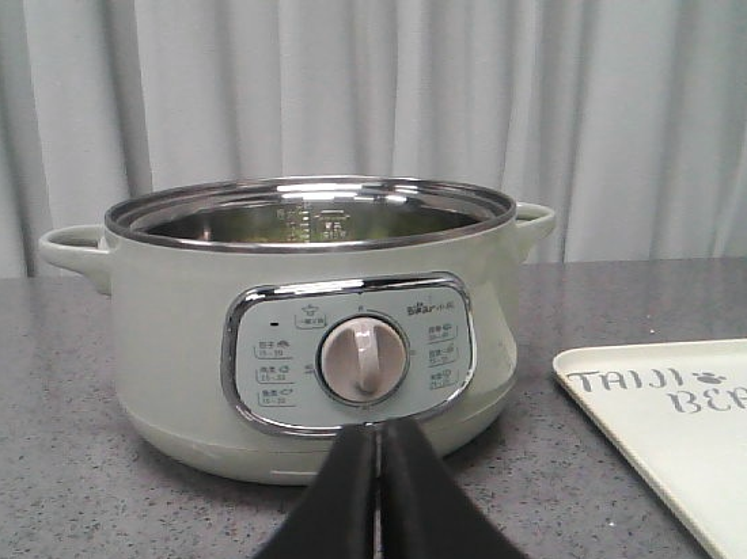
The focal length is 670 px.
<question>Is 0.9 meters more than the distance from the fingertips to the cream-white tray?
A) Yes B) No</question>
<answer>A) Yes</answer>
